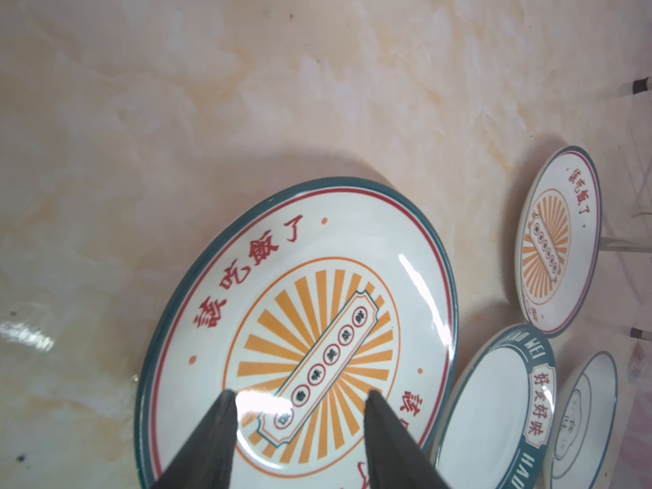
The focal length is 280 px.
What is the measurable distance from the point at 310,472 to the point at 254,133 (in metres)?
0.186

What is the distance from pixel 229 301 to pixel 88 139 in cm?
8.3

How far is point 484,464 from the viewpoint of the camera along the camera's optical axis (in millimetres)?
290

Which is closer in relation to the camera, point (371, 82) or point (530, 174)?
point (371, 82)

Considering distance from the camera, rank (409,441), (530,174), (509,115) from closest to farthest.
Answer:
1. (409,441)
2. (509,115)
3. (530,174)

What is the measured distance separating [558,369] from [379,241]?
363 mm

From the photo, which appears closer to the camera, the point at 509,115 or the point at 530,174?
the point at 509,115

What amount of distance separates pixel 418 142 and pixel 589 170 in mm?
245

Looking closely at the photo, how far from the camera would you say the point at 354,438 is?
187 millimetres

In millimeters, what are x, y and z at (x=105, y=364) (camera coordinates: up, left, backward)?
(-47, 92, -107)

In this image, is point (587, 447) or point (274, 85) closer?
point (274, 85)

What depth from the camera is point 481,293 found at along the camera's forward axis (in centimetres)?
26.7

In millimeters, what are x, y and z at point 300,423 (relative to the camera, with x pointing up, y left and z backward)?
(-98, 16, -162)

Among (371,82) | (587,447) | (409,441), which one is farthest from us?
(587,447)

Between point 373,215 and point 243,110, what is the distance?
86 millimetres

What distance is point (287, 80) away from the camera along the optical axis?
0.477 ft

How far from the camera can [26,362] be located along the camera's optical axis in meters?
0.093

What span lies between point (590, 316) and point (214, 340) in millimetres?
517

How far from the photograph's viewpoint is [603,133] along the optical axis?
1.260 ft

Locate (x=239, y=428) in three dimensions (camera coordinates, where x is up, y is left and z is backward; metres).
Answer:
(-0.089, 0.046, -0.141)

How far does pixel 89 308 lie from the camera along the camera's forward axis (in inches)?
4.02

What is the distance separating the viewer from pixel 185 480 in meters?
0.057

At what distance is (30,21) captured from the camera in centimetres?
9.0
